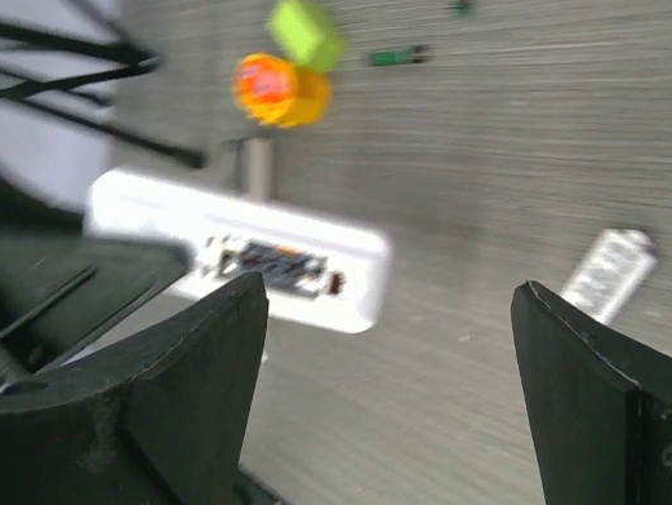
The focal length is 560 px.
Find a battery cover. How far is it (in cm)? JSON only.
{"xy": [610, 273], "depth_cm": 25.2}
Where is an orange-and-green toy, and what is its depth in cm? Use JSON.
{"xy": [285, 72], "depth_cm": 36.2}
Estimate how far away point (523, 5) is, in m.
0.28
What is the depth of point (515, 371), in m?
0.29
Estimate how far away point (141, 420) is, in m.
0.08
